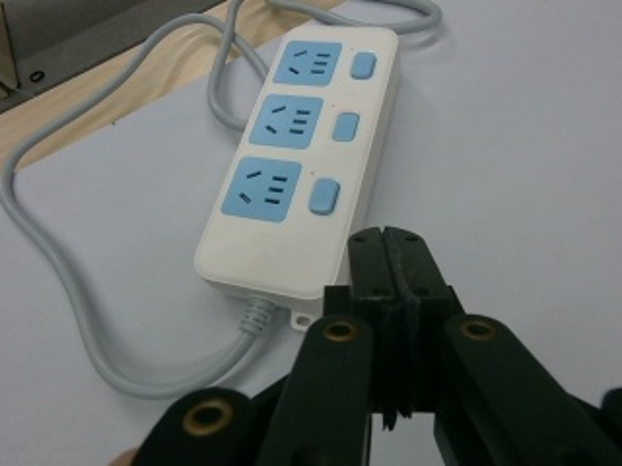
**Question:** From where this photo was taken, how far away is the spot at pixel (x=100, y=158)?
**Answer:** 11.3 in.

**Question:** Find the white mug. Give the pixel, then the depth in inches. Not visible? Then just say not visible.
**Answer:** not visible

**Question:** Distance between the white power strip located at (x=300, y=166) and the spot at pixel (x=552, y=261) please
Not visible? Then just say not visible.
**Answer:** 5.2 in.

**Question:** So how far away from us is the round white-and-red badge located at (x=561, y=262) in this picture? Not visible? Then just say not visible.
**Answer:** not visible

